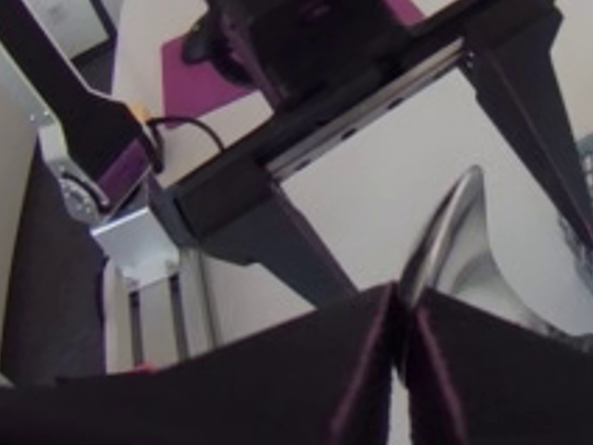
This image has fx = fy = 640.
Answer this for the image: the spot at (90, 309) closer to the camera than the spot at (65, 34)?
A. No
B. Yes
B
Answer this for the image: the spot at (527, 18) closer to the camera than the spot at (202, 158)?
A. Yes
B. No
A
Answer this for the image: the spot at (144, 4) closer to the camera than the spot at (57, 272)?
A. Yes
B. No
A
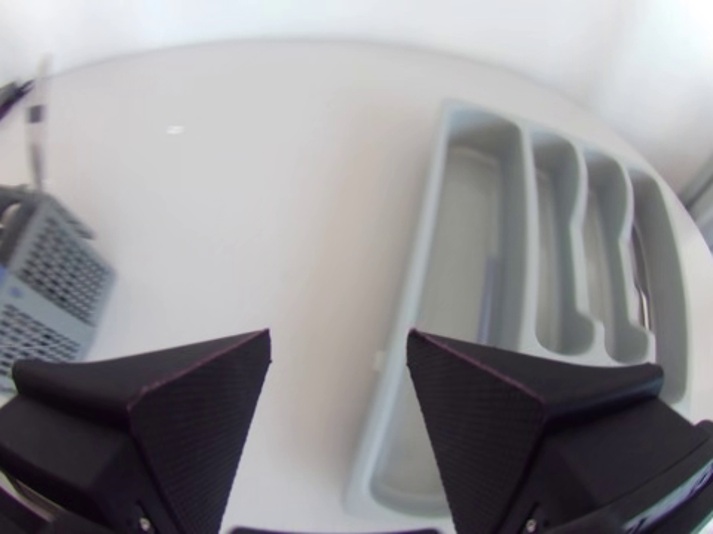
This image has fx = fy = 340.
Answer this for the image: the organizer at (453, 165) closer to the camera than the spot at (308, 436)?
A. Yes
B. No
B
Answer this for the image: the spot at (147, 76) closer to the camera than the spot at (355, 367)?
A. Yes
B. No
B
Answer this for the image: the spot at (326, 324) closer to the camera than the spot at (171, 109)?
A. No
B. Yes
B
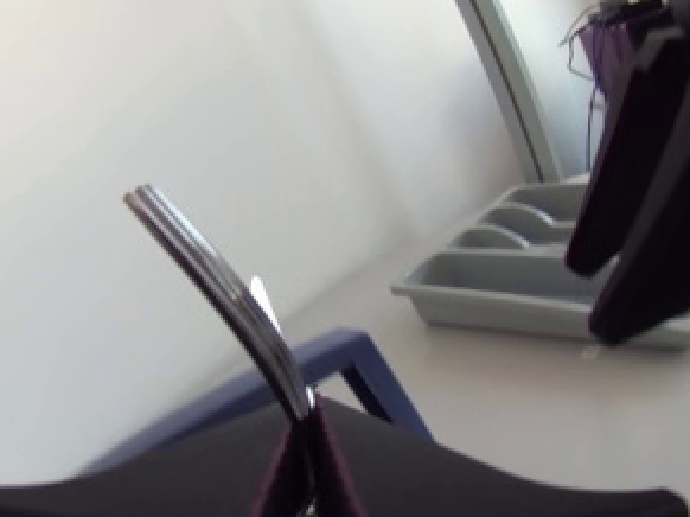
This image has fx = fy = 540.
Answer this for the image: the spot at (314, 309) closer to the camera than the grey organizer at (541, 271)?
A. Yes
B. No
B
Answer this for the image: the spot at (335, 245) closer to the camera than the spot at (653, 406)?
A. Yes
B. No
B
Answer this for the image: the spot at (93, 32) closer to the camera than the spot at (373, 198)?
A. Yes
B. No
A
